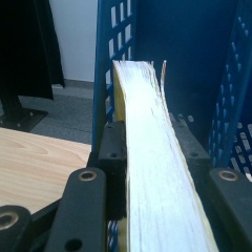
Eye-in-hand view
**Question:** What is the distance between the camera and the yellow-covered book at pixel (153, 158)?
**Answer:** 8.1 cm

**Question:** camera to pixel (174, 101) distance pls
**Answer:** 23.9 cm

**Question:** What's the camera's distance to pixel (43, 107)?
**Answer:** 174.0 cm

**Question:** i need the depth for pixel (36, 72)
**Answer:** 133.8 cm

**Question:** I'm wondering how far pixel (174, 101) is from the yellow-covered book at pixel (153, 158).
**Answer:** 16.7 cm

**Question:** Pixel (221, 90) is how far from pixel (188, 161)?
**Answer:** 13.6 cm

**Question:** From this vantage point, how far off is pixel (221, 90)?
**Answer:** 19.6 cm

